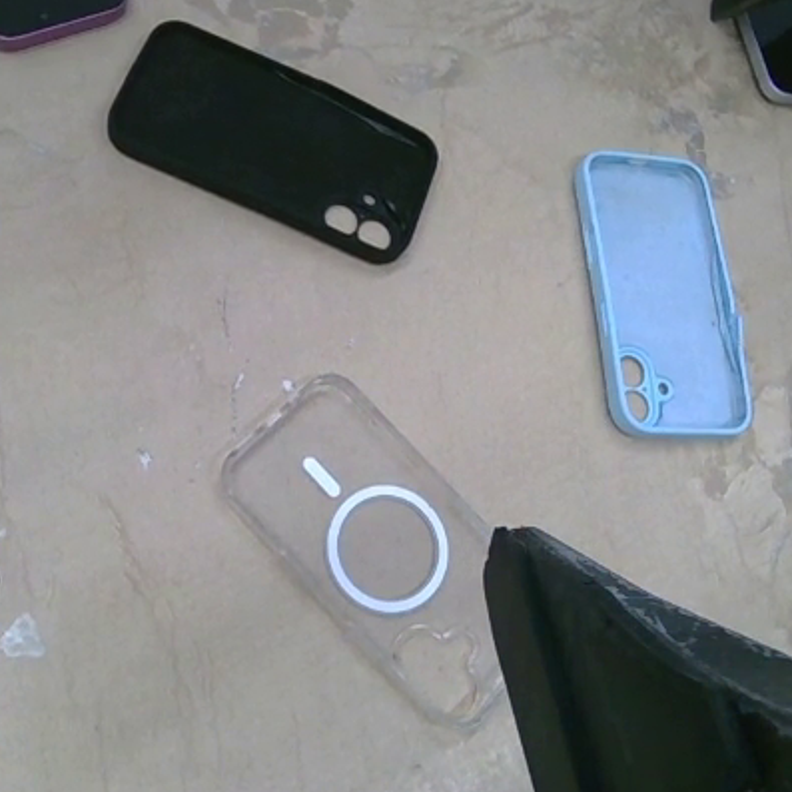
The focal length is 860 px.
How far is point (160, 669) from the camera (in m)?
0.337
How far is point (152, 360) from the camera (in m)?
0.370
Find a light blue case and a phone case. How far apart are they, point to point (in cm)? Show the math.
Light blue case: pixel (669, 326), depth: about 43.2 cm
Phone case: pixel (222, 116), depth: about 40.5 cm
Difference across the image: about 24.4 cm
Depth difference = 43.2 - 40.5 = 2.7 cm
Total distance = sqrt(difference across the image^2 + depth difference^2) = sqrt(24.4^2 + 2.7^2) = 24.5 cm
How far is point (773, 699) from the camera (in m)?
0.074
